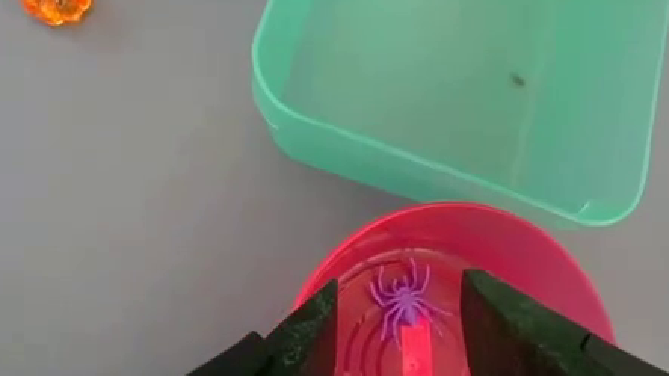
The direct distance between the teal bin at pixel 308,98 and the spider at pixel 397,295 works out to 88 mm.
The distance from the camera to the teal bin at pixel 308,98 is 205 mm.
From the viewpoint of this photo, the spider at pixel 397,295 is 191 mm away.
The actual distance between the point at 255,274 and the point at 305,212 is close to 31 mm.
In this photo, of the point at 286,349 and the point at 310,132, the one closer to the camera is the point at 286,349.
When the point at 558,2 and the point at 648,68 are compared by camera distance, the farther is the point at 558,2.
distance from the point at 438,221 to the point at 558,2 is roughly 145 mm
